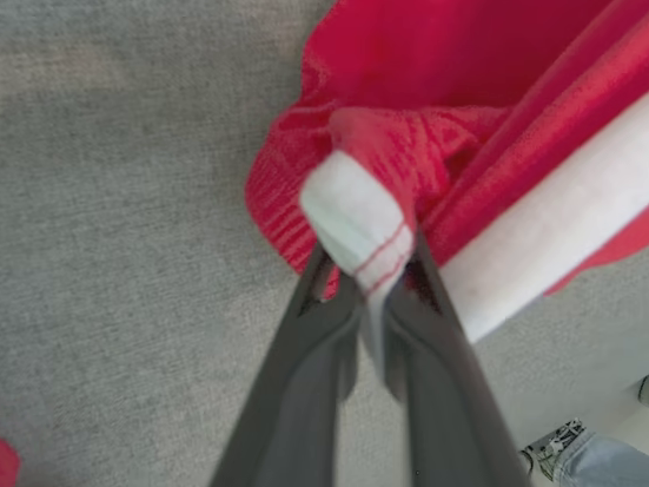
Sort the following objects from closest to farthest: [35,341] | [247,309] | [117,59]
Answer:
[117,59]
[35,341]
[247,309]

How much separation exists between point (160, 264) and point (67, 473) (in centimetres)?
7.4

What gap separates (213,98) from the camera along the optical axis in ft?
0.480

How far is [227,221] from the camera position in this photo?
0.164 meters

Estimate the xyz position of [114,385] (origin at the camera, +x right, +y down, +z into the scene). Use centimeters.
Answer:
(-6.0, 4.0, 17.3)

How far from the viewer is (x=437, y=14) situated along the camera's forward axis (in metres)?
0.154

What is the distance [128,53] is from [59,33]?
0.015 metres

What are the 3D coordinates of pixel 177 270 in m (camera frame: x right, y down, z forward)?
(-0.041, 0.007, 0.164)

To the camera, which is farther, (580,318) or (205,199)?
(580,318)

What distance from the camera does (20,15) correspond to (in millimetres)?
121

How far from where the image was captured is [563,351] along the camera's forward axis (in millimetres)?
287

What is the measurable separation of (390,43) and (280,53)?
30 mm

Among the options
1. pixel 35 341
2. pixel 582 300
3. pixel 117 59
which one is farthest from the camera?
pixel 582 300

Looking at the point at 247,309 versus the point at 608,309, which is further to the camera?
the point at 608,309

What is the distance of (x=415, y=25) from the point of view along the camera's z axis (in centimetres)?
15.3

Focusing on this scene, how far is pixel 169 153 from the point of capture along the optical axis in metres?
0.148

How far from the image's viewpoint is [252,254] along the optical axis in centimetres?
17.2

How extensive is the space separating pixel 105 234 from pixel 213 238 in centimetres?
2.9

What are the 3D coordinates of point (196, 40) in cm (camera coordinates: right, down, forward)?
(-3.1, -4.9, 13.8)

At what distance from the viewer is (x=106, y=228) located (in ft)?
0.490

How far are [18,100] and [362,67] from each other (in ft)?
0.275

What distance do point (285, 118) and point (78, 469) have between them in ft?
0.406
